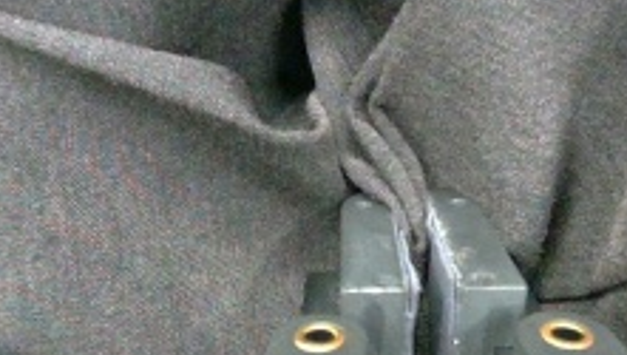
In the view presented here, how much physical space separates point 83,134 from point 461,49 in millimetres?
85

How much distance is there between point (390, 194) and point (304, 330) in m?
0.056

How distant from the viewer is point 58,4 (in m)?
0.146

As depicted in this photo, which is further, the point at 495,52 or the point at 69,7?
the point at 69,7

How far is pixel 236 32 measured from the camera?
165 millimetres

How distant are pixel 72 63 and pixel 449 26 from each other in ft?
0.271

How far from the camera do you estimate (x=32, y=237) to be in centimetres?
14.0

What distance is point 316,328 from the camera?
7.8 cm

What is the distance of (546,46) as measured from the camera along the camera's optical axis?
0.345ft

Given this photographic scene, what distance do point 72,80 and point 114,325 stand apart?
56 millimetres

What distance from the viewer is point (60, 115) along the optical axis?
14.2 cm

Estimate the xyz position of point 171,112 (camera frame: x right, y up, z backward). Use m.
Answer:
(-0.031, 0.015, -0.141)

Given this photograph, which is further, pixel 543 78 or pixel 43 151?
pixel 43 151

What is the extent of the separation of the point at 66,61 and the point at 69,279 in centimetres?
4.8

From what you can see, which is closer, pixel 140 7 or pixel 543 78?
pixel 543 78

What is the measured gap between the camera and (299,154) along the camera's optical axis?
0.132 metres

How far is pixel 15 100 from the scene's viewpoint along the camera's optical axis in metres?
0.141

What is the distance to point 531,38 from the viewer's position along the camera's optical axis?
0.348ft

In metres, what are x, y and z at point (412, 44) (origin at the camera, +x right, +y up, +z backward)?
(0.020, 0.026, -0.121)

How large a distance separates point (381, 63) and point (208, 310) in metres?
0.067

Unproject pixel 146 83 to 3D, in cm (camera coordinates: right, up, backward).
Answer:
(-3.6, 2.0, -13.8)
